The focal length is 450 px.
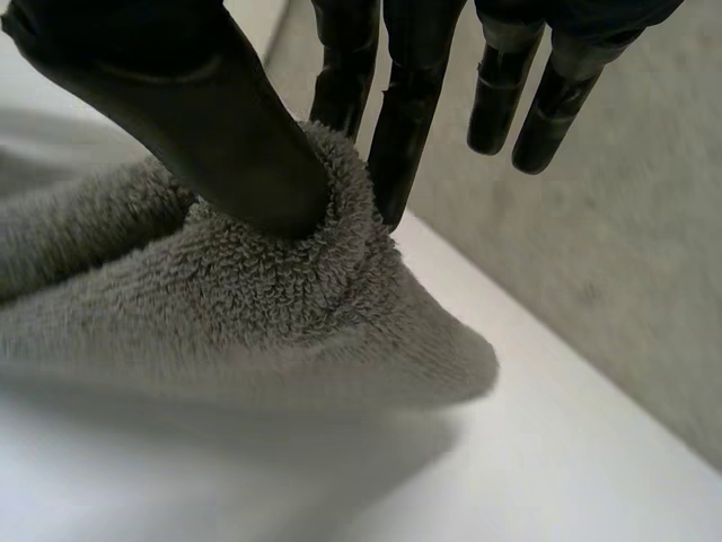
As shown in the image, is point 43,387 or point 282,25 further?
point 282,25

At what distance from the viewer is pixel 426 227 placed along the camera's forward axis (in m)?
0.730

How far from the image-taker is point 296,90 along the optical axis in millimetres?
904

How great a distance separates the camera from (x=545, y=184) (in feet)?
2.030

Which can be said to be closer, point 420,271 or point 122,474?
point 122,474

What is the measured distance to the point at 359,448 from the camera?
0.278 metres

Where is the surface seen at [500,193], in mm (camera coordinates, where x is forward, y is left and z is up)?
(658, -212, 109)

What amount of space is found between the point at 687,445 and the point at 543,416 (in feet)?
0.851

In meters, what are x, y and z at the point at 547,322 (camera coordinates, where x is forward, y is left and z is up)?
(0.628, -0.270, -0.078)

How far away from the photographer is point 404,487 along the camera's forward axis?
0.886 ft

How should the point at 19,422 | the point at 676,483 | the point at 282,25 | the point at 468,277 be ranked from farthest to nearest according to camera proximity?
the point at 282,25 > the point at 468,277 > the point at 676,483 > the point at 19,422

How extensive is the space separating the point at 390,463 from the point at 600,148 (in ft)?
1.642

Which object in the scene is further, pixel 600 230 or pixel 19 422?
pixel 600 230

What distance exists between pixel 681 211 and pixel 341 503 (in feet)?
1.721

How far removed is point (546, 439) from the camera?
39.3 centimetres

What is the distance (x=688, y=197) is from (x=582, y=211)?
0.115m

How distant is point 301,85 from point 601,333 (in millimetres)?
701

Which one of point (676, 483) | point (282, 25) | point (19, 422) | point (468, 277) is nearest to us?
point (19, 422)

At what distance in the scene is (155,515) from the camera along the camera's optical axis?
0.194 m

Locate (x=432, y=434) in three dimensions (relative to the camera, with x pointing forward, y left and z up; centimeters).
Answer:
(32.2, -5.5, -12.1)

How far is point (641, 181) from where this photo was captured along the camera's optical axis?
54.8 cm

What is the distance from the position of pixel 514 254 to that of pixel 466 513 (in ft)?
1.454

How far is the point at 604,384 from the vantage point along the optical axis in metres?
0.564
